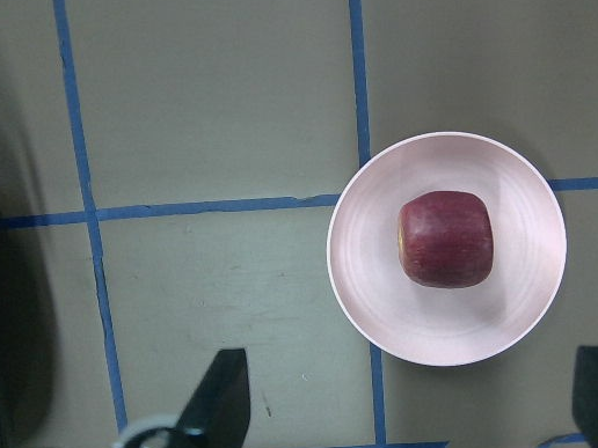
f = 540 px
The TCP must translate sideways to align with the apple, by 3.7 cm to the right.
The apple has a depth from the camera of 38.9 cm.
